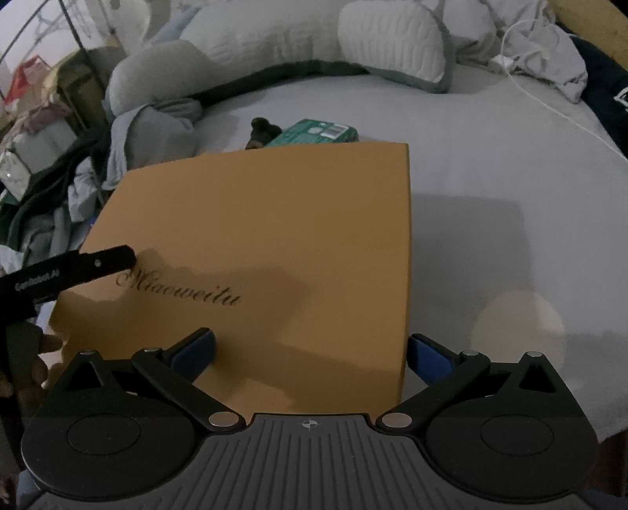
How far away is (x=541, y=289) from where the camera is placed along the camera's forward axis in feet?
0.710

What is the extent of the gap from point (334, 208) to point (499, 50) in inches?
30.08

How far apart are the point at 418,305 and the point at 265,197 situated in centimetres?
15.8

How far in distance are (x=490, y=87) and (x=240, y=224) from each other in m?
0.606

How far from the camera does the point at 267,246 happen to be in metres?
0.159

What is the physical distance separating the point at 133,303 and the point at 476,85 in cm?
67.1

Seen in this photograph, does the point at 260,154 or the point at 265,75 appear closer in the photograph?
the point at 260,154

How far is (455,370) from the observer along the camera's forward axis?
7.5 cm

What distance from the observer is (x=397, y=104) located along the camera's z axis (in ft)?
1.458

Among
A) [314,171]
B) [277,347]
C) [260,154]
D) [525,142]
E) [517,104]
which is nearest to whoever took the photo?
[277,347]

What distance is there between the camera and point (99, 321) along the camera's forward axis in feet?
0.508

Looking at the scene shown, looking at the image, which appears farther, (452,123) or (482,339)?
(452,123)

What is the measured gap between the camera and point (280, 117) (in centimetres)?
49.6

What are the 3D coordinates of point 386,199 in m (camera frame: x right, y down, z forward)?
(0.043, -0.037, 0.161)

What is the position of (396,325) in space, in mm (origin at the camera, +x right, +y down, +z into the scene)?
(37, 26, 122)

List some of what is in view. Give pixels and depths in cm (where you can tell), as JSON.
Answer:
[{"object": "packet", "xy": [321, 133], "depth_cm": 33.1}, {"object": "white cable", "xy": [547, 106]}]

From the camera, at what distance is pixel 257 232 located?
166 millimetres

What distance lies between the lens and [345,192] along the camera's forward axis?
170mm
